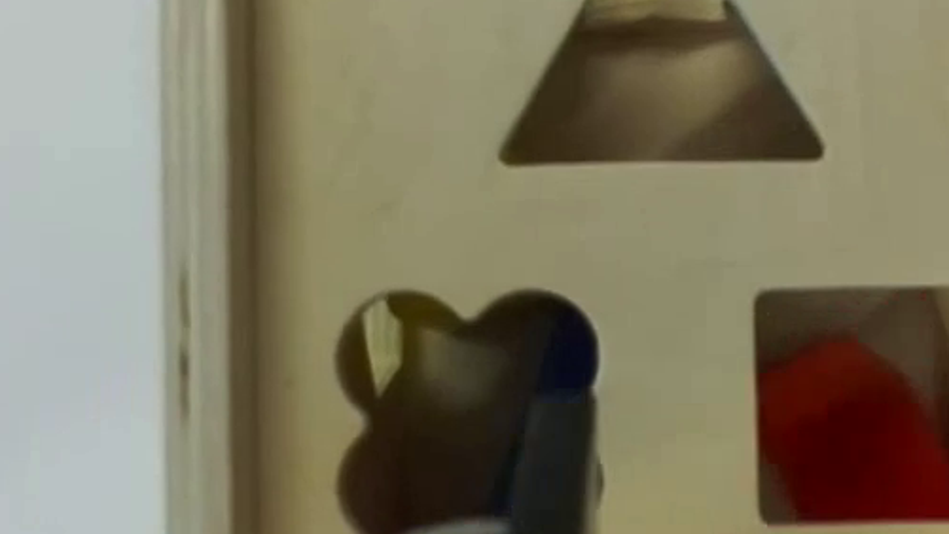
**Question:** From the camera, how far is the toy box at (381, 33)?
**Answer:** ~20.7 cm.

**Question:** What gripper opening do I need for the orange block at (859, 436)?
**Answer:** ~2.6 cm.

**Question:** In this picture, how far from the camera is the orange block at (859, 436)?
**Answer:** ~21.0 cm.

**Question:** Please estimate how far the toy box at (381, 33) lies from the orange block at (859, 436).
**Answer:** ~9.4 cm.

